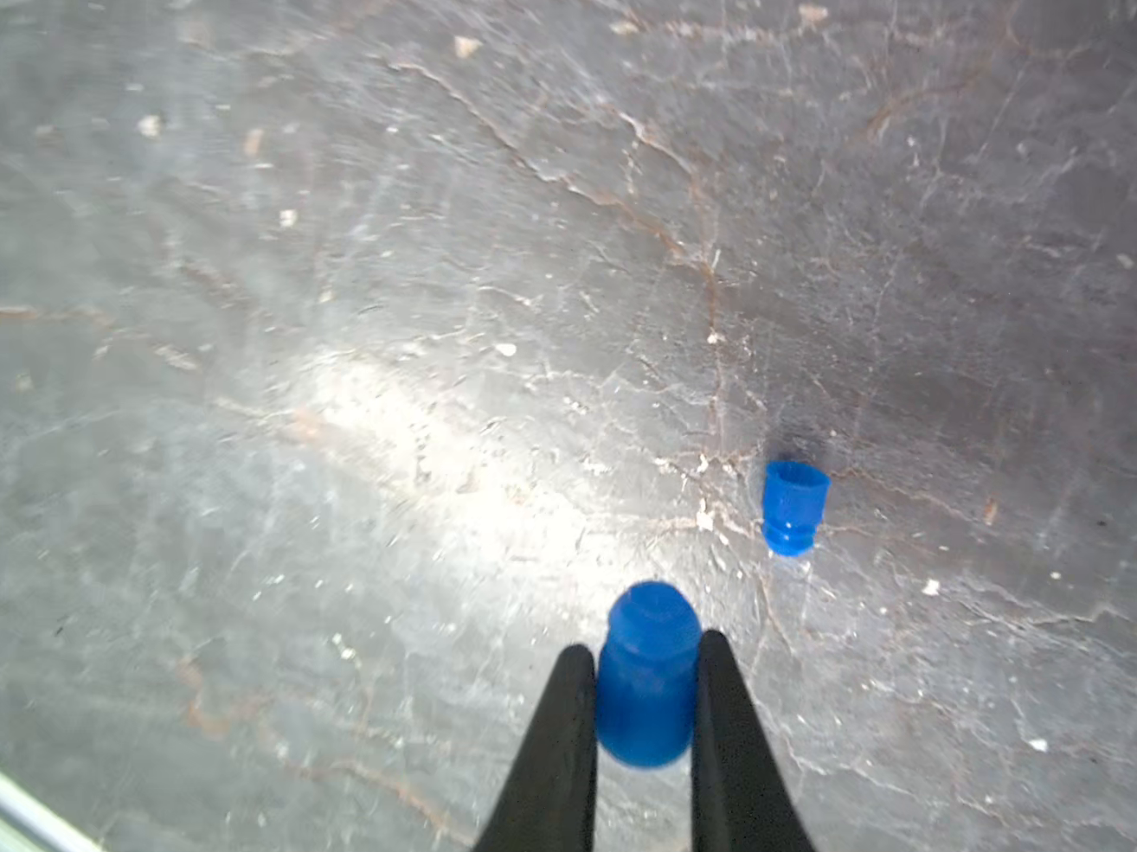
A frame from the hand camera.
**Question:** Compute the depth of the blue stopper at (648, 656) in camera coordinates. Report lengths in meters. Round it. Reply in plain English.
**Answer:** The blue stopper at (648, 656) sits 0.09 m from the camera.

